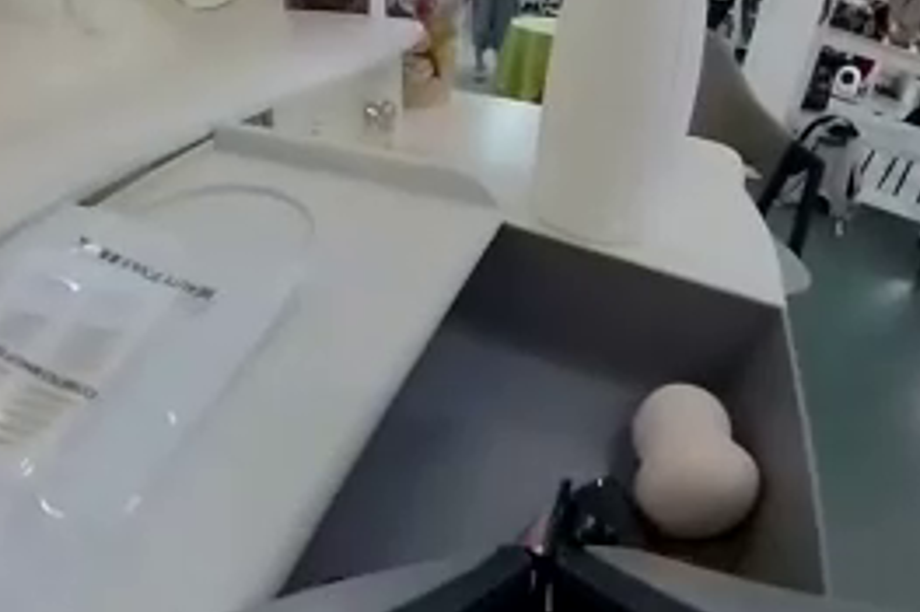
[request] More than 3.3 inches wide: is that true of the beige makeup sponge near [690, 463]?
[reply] No.
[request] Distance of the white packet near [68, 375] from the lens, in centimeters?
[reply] 10.7 centimeters.
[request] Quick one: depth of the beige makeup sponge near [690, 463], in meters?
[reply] 0.160 meters.
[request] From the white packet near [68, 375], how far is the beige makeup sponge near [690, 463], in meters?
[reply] 0.179 meters.
